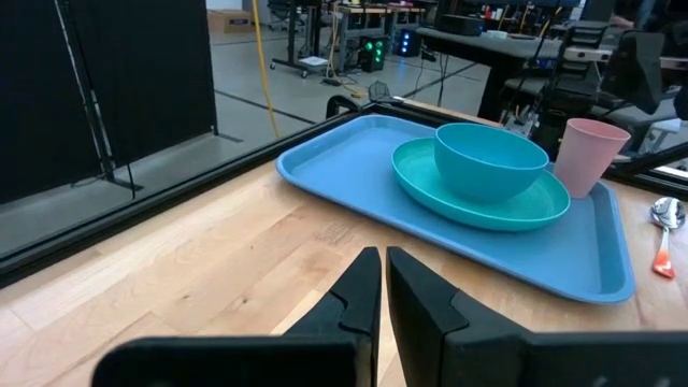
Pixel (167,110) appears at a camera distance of 2.187 m.
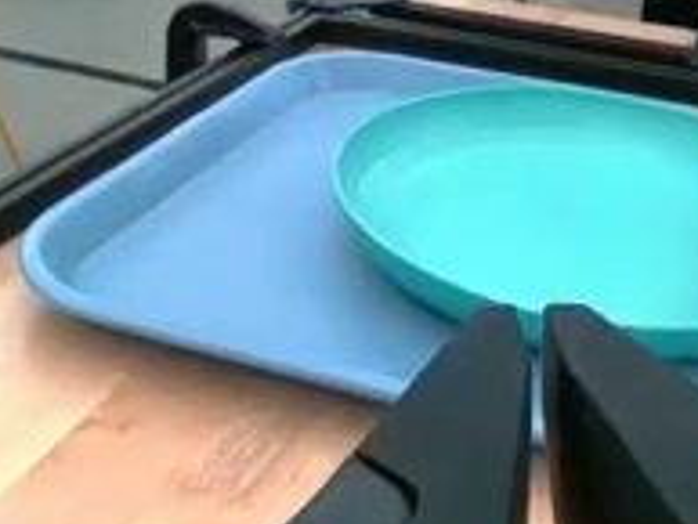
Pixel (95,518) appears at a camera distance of 0.403 m.
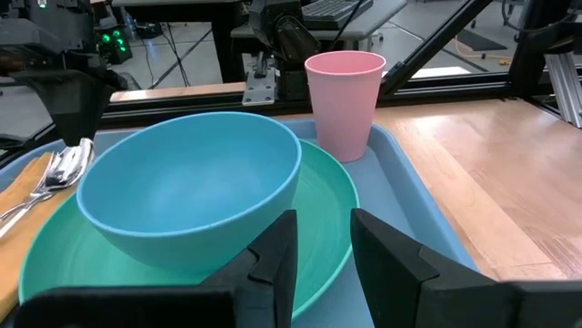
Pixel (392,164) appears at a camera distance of 0.308 m.
